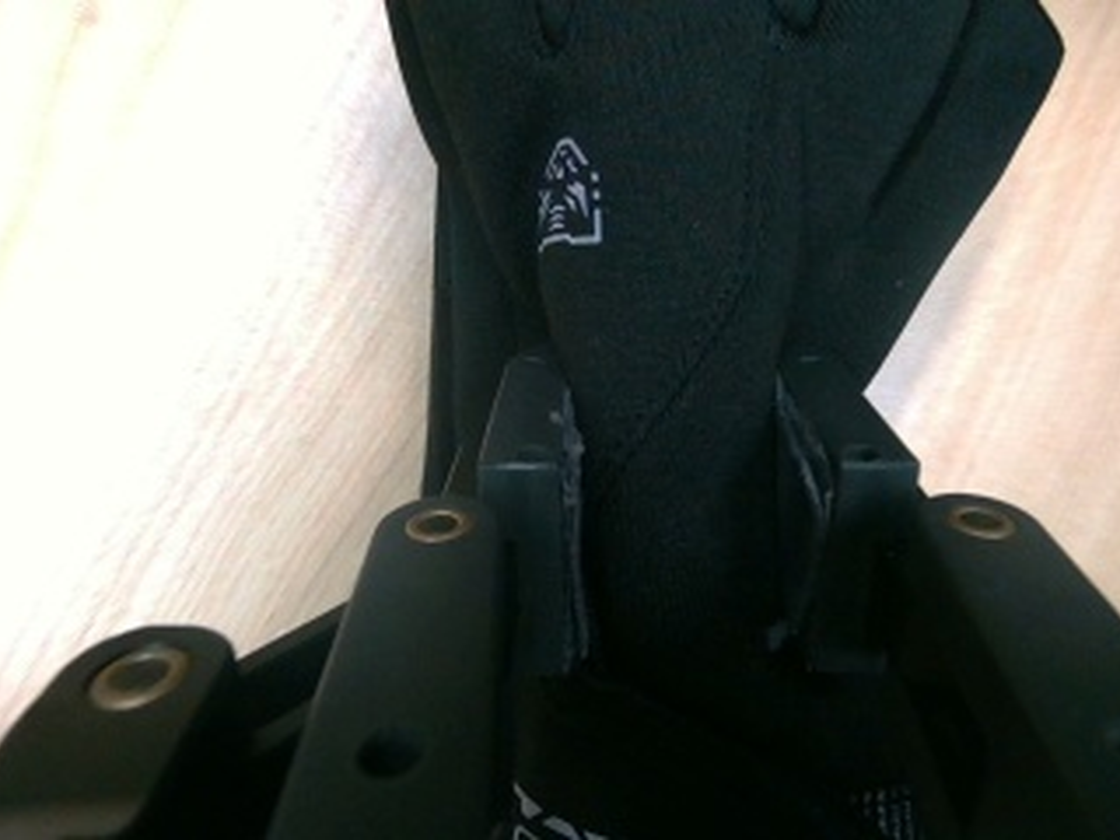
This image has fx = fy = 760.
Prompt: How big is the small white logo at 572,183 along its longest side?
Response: 1.2 cm

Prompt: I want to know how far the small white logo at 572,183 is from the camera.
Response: 8.6 cm

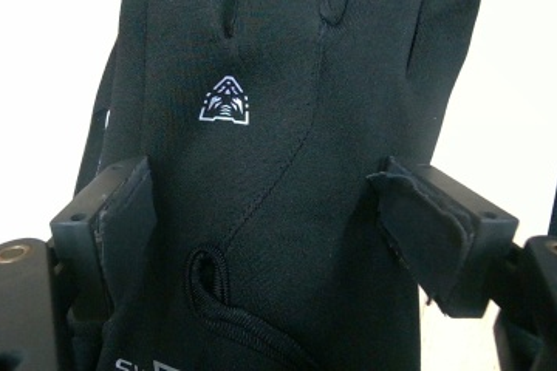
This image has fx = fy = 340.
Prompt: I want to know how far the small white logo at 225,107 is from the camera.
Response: 9.3 cm

